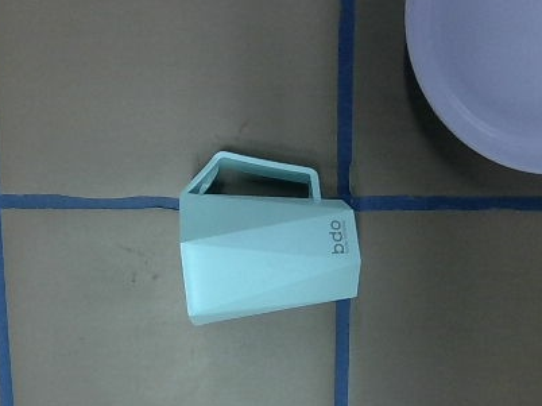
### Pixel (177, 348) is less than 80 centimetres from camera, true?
yes

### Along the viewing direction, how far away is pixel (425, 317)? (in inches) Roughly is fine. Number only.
17

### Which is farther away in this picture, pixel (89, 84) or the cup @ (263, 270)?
pixel (89, 84)

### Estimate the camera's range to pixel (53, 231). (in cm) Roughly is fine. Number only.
43

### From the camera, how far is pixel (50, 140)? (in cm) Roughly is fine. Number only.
43

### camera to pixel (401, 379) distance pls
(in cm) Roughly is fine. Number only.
45

